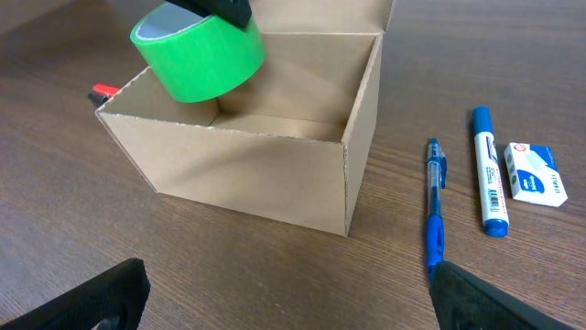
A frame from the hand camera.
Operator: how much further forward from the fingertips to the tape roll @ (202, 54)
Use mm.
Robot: 145 millimeters
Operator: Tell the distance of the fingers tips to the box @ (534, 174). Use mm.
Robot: 235 millimeters
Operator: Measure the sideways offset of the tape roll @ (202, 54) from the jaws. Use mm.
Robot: left 61 millimeters
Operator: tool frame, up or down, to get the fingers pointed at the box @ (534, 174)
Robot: down
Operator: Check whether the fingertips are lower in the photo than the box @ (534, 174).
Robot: yes
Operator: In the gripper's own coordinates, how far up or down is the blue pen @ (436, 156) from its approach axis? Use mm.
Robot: down 32 millimeters
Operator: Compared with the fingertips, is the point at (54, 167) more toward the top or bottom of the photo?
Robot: top
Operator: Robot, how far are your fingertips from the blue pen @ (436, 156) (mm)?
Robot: 218 millimeters
